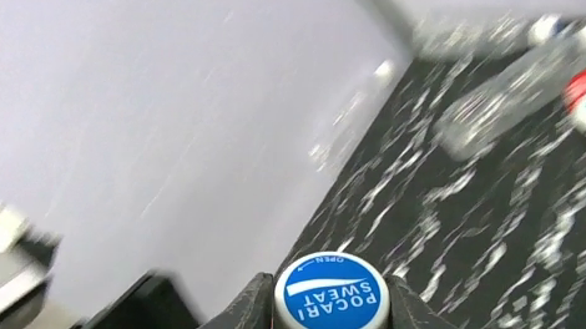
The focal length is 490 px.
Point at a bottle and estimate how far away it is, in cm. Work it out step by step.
Pixel: (473, 122)
Edge pixels: (512, 63), (541, 105)
Apparent size = √((541 − 512)² + (105 − 63)²) = 51 px
True size ≈ 6.1 cm
Depth = focal length × true size / apparent size = 490 × 6.1 / 51 = 58.6 cm
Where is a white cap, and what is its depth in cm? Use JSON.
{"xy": [547, 25], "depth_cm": 61.2}
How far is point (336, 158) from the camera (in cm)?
80.6
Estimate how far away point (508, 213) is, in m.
0.542
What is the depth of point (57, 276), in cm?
65.3
